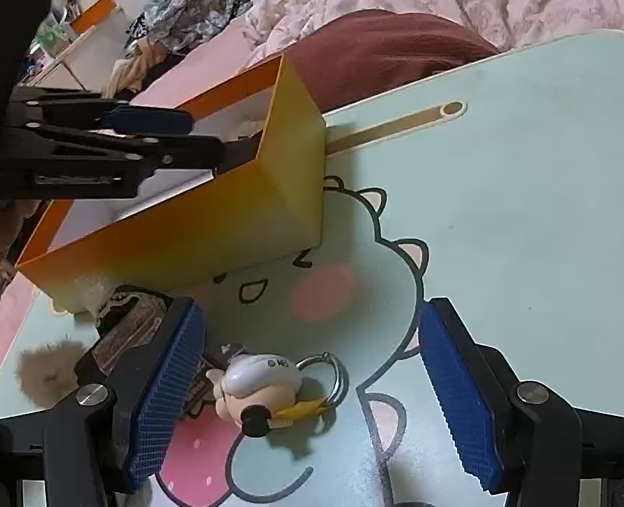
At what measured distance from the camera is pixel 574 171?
18.6cm

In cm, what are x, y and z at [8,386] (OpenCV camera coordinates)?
(-27.6, 13.2, 32.3)

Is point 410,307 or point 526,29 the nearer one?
point 410,307

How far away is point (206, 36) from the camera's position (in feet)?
4.358

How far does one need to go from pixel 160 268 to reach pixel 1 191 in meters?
0.130

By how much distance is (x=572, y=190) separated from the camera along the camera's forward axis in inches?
7.12

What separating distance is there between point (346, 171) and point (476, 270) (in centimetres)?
12.1

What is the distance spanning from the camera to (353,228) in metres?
0.242

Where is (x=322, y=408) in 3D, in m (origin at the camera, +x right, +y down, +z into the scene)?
(0.004, 0.064, 0.176)

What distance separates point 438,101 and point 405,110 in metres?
0.024

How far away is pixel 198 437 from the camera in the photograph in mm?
200

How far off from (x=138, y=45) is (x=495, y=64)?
1.408 meters

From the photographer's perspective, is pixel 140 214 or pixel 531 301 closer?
pixel 531 301

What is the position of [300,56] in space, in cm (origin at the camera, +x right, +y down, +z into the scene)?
(-1.0, -17.8, 37.2)

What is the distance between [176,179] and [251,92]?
10.7 centimetres

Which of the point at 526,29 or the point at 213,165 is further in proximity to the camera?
the point at 526,29

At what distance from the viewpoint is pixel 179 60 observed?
138.7 cm

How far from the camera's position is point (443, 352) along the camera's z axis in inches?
3.86

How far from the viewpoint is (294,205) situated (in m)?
0.228

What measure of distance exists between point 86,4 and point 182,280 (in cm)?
173.8

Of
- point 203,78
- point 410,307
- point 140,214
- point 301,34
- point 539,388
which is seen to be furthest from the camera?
point 203,78

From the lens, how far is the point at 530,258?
0.174m

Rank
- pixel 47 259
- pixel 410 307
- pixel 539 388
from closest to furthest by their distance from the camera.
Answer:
pixel 539 388
pixel 410 307
pixel 47 259
